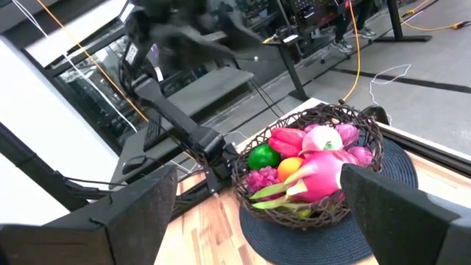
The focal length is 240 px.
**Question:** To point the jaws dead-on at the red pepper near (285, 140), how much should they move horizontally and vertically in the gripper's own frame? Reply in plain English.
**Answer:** The alignment correction needed for the red pepper near (285, 140) in the end effector's frame is 8.3cm right and 13.8cm down.

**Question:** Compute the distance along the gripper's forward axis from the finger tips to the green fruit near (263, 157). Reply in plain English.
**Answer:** 38.0cm forward.

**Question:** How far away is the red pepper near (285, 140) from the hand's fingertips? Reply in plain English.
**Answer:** The fingertips are 40.2cm from the red pepper near (285, 140).

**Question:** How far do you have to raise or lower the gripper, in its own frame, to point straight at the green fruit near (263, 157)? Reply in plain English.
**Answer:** For the arm to point straight at the green fruit near (263, 157), its up/down shift in the gripper frame is 18.2cm down.

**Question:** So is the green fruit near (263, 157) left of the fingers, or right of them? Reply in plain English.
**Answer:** Right for the green fruit near (263, 157).

